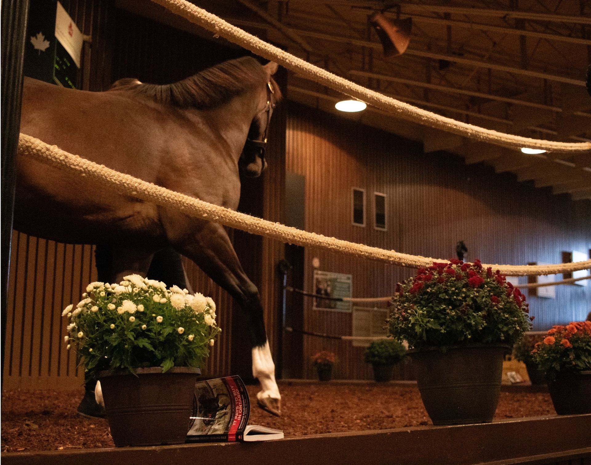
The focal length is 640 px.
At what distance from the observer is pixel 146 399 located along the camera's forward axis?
1.17m

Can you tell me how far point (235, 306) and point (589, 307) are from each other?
424 inches

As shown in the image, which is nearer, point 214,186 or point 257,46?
point 257,46

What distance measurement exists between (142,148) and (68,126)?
0.26m

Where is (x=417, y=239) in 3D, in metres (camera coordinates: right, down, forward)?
(2.18, 0.12, 11.45)

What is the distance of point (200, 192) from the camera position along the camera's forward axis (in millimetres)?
2312

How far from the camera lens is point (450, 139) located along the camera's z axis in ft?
36.1

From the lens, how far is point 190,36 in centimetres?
736

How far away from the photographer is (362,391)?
5117 mm

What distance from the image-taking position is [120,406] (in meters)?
1.18

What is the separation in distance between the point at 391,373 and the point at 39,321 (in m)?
5.43

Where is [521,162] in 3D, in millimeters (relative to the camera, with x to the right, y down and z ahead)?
(4332, -1344, 12312)

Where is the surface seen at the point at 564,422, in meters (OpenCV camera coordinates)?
(0.86, 0.60, 2.04)

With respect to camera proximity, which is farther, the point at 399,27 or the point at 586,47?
the point at 586,47

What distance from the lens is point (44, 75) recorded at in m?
3.80

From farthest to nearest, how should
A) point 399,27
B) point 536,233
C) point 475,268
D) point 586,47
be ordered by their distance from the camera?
1. point 536,233
2. point 586,47
3. point 399,27
4. point 475,268

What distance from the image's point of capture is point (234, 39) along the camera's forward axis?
160cm

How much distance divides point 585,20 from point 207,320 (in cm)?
627

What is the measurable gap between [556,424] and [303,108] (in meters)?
8.44

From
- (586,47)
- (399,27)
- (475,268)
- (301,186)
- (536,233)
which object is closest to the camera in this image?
(475,268)

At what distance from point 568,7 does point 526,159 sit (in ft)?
17.1

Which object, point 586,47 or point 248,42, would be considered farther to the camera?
point 586,47

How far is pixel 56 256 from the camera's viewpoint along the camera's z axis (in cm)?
527
